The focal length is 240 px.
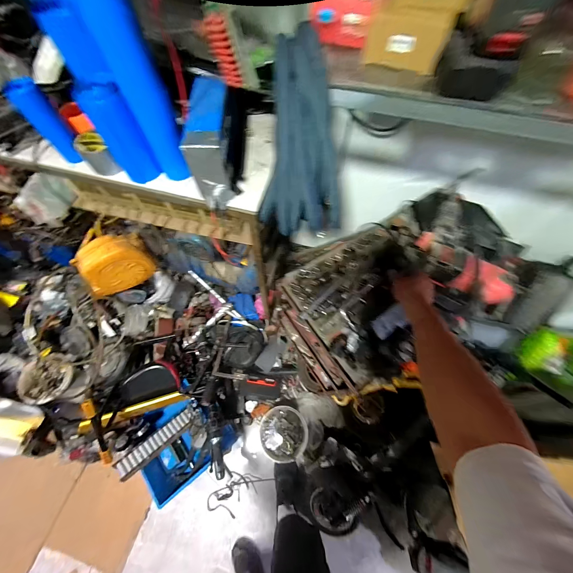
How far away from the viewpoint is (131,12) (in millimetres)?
356

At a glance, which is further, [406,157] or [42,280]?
[42,280]

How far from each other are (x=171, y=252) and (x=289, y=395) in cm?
91.7

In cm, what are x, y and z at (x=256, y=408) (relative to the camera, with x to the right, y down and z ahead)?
(-14.7, 60.2, 120.3)

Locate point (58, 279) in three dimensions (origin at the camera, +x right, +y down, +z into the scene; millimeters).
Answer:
(-1263, -38, 1356)

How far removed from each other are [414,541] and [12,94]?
182.1 cm

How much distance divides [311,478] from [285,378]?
17.01 inches

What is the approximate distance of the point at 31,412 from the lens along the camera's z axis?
1.04 meters

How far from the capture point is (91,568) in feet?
3.23

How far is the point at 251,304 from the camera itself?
130.2 cm

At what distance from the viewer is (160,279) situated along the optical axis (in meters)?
1.29

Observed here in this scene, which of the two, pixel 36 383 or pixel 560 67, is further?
pixel 36 383

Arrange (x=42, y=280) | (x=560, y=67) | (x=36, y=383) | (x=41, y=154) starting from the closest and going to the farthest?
(x=560, y=67)
(x=41, y=154)
(x=36, y=383)
(x=42, y=280)

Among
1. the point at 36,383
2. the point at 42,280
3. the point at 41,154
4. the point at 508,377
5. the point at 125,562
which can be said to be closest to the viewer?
the point at 41,154

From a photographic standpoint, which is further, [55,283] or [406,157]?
[55,283]

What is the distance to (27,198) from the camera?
70.3cm

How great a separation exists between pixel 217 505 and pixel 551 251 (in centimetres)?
202.6

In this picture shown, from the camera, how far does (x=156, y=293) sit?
1.29 metres

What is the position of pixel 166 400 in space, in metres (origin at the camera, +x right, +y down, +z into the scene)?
(-0.515, 0.486, 1.047)

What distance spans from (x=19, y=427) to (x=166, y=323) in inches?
26.88

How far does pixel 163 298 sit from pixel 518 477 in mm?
1405

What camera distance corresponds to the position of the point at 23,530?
40.97 inches

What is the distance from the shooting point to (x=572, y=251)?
3.921 ft
